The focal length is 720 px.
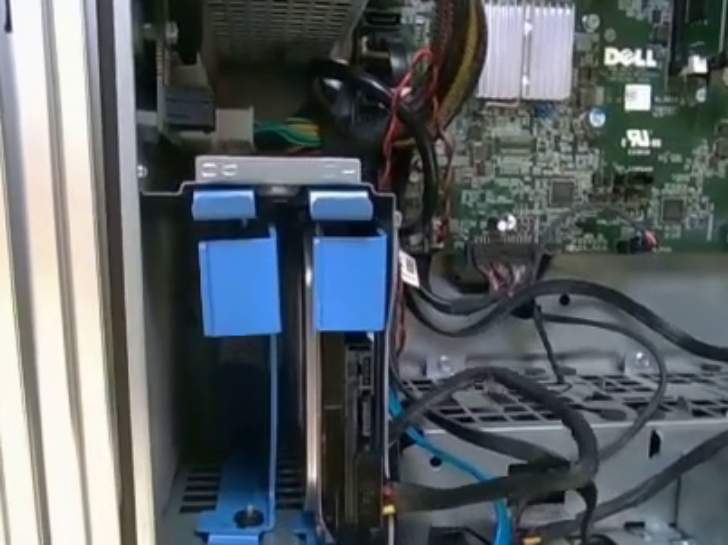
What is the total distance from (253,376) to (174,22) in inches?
7.10

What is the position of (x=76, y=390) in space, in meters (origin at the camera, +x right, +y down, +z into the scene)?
(-0.141, 0.058, 0.342)

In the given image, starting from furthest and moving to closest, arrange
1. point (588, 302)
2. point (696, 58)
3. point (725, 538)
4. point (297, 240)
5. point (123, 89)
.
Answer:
1. point (588, 302)
2. point (696, 58)
3. point (725, 538)
4. point (297, 240)
5. point (123, 89)

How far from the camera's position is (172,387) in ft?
0.834

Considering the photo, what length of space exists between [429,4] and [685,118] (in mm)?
136

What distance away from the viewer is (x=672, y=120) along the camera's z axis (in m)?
0.353

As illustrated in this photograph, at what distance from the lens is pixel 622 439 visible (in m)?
0.275

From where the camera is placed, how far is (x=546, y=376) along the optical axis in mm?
353

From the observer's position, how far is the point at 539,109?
0.340 metres

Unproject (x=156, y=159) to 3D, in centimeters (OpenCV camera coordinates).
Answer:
(-5.6, -3.0, 19.5)

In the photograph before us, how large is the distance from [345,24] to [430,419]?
14.1 cm

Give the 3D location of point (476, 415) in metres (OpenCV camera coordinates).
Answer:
(0.045, 0.058, 0.283)

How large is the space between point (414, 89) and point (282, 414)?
0.433 ft

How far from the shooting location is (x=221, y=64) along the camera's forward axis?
0.312 metres

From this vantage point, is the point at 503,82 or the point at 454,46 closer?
the point at 454,46

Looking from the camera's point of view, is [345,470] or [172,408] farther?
[172,408]

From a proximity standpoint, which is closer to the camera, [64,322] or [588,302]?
[64,322]

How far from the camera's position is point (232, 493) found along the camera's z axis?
0.828ft

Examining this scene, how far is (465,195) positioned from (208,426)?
0.162 m

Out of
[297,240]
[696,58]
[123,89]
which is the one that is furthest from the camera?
[696,58]

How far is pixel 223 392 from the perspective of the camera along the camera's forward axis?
1.109 feet

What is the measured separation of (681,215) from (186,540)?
0.278 metres

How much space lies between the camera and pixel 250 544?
0.690 ft
